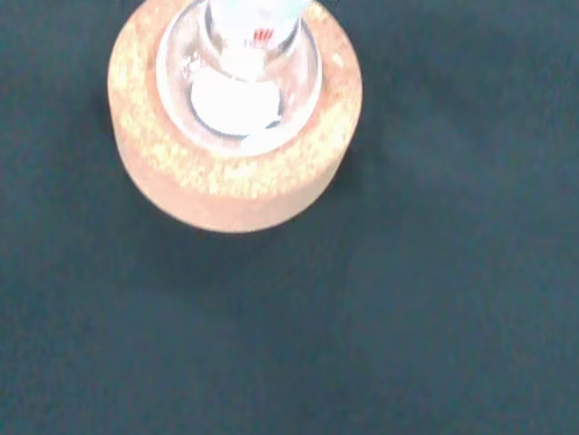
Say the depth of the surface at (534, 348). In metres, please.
About 0.263 m.
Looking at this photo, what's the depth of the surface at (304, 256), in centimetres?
About 26.3 cm.
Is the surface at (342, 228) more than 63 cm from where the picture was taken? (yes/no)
No.
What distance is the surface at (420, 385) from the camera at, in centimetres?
About 25.4 cm.
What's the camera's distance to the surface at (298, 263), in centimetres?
About 26.2 cm.
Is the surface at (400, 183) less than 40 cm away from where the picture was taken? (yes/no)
Yes.
